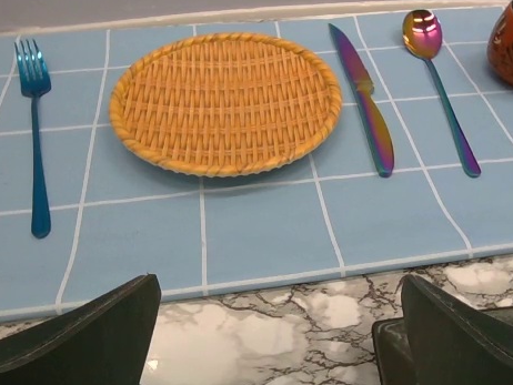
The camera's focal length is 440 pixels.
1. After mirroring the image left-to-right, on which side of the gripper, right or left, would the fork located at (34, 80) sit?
Right.
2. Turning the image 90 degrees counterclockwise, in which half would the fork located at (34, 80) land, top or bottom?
Bottom.
